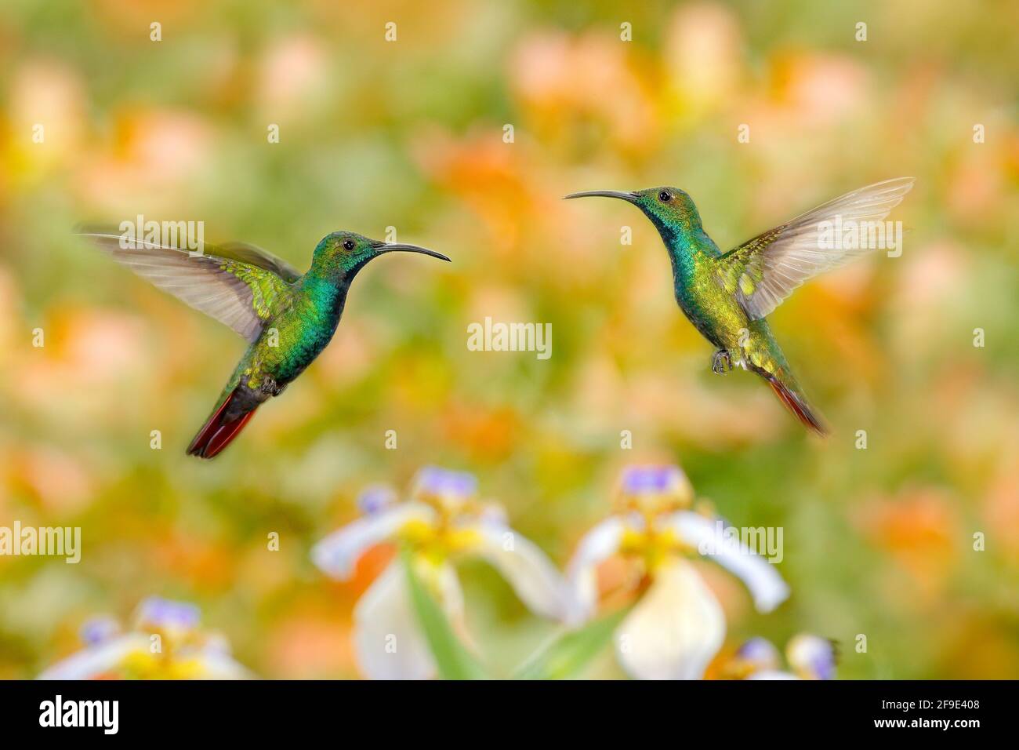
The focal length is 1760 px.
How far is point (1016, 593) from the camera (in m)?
0.85
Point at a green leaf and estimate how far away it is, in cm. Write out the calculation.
Position in the image: (440, 631)
Opposite edges: (403, 554), (467, 679)
Apparent span = √((467 - 403)² + (679 - 554)²) = 140 px
True span ≈ 4.4 cm
Distance from the camera = focal length · true span / apparent span = 1760 · 4.4 / 140 = 55.3 cm
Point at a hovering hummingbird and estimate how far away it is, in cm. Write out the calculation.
Position in the image: (255, 311)
Opposite edges: (78, 234), (448, 258)
Apparent span = √((448 - 78)² + (258 - 234)²) = 371 px
True span ≈ 12.8 cm
Distance from the camera = focal length · true span / apparent span = 1760 · 12.8 / 371 = 60.7 cm
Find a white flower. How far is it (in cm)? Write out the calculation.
Position in the image: (432, 557)
Opposite edges: (355, 608), (520, 535)
Apparent span = √((520 - 355)² + (608 - 535)²) = 180 px
True span ≈ 6.6 cm
Distance from the camera = focal length · true span / apparent span = 1760 · 6.6 / 180 = 64.5 cm
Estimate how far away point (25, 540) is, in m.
0.85
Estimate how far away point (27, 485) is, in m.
0.85
